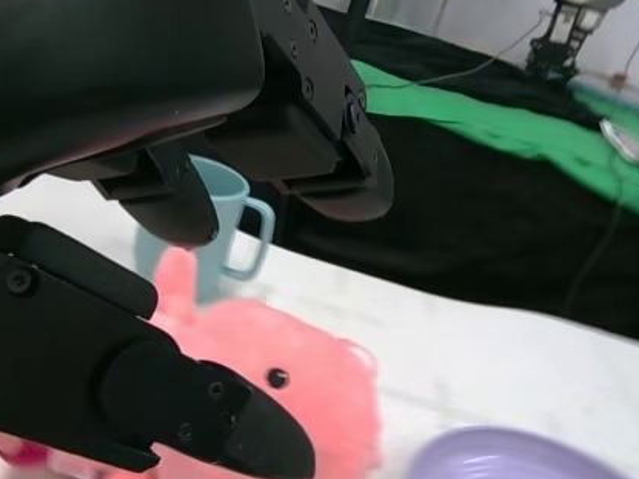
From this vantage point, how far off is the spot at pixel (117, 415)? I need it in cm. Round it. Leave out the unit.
9

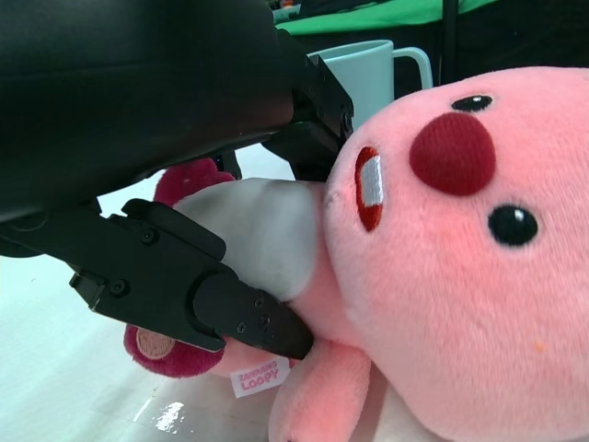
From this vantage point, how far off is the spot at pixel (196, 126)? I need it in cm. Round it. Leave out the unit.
7

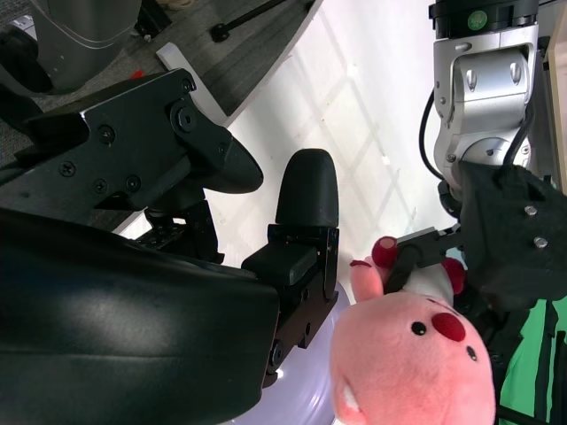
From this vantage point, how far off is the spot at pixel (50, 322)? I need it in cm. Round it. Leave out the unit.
5

